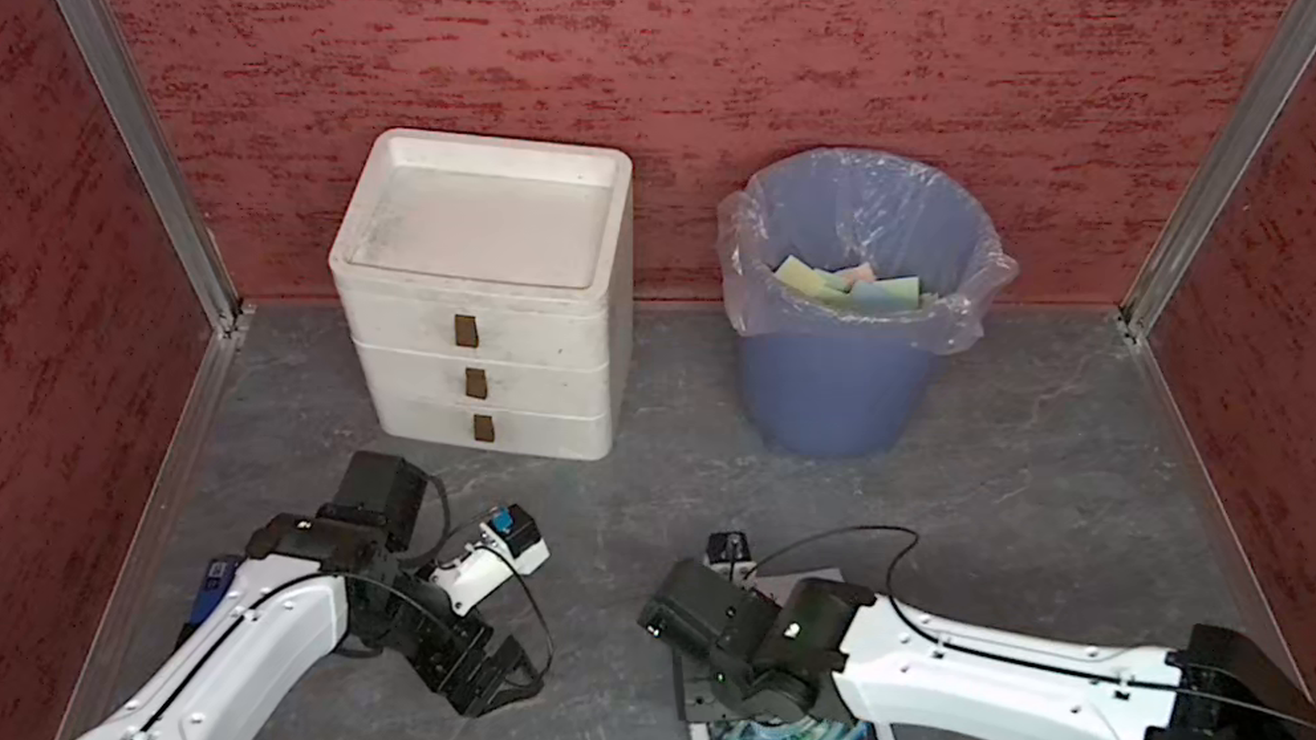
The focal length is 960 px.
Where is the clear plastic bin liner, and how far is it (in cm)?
(833, 242), 106.3 cm
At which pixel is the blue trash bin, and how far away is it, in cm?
(835, 383), 98.3 cm
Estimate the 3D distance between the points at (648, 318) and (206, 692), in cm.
80.7
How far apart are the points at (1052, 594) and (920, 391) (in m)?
0.247
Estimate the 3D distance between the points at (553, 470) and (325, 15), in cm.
52.4
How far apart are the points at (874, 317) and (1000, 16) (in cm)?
36.6
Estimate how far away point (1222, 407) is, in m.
1.108
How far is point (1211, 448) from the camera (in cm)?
113.5
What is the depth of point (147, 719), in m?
0.468
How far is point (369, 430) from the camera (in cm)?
110.4
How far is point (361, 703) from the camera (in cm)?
90.3
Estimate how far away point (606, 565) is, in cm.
99.0
